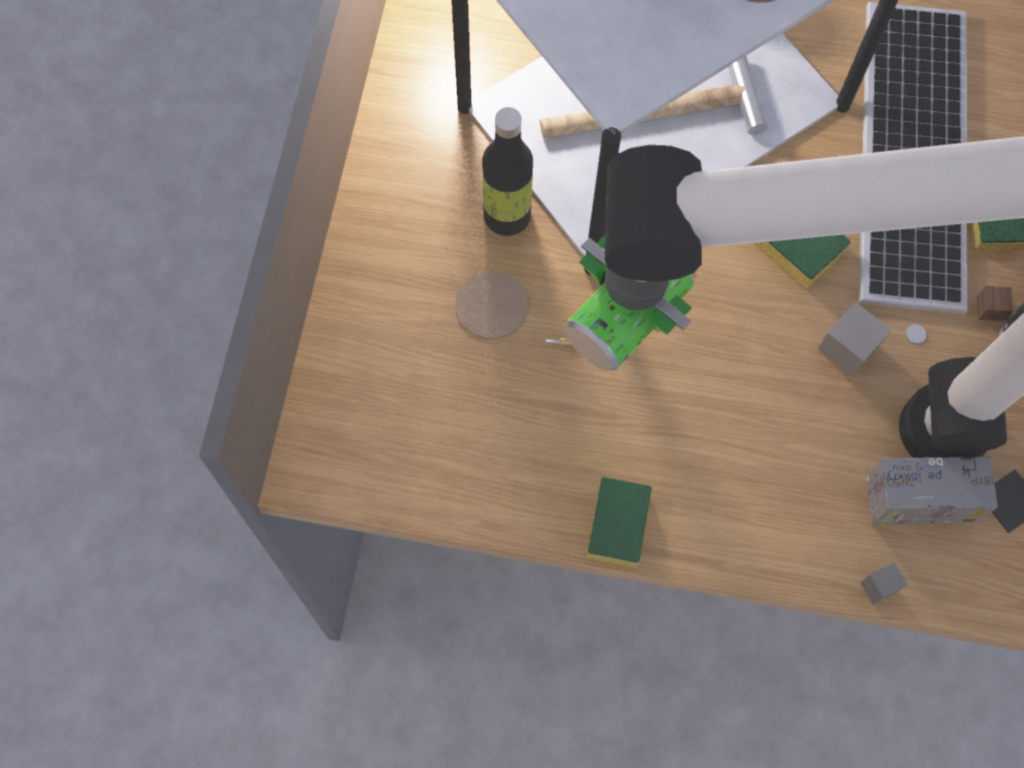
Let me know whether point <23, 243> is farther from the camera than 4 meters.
No.
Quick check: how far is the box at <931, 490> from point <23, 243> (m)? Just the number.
1.87
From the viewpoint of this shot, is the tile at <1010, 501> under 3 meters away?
Yes.
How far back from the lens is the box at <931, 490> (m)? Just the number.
1.54
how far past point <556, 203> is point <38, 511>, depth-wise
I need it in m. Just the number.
0.78
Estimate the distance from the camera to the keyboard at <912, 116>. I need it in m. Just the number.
1.76
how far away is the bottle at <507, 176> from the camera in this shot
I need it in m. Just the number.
1.58
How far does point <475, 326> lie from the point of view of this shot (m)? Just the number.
1.67
